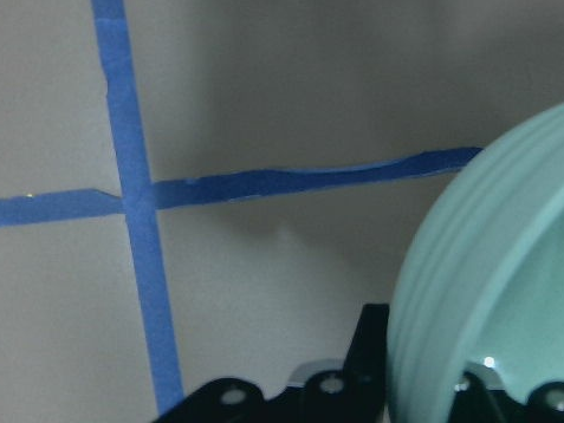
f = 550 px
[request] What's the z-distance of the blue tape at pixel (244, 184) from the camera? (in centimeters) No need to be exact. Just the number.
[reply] 19
